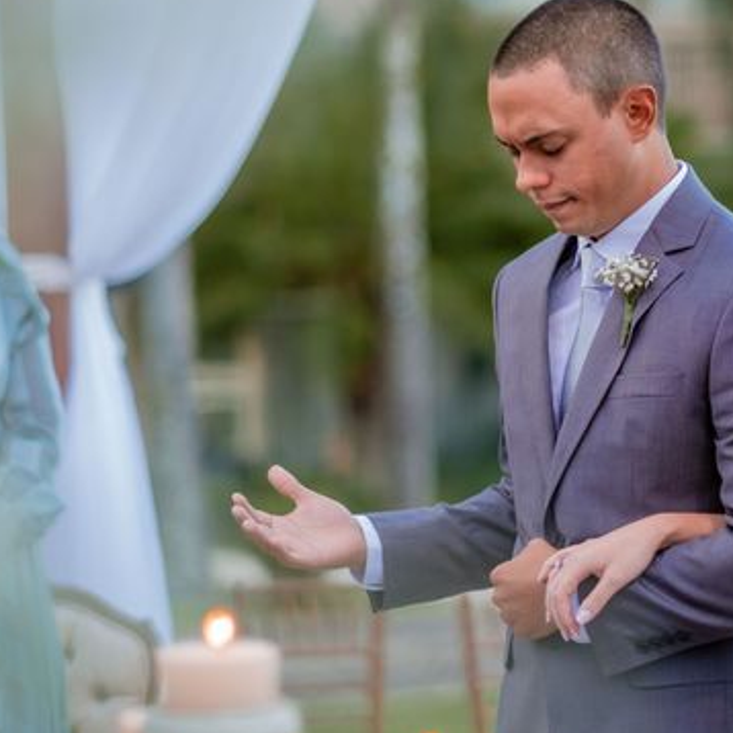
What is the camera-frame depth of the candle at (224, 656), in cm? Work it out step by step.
Opposite edges: (155, 660), (281, 660)
True size across the line of sight ≈ 17.2 cm
Size in the image = 281 − 155 = 126 px
Focal length ≈ 2110 px
Depth = focal length × true size / size in the image = 2110 × 17.2 / 126 = 288.0 cm
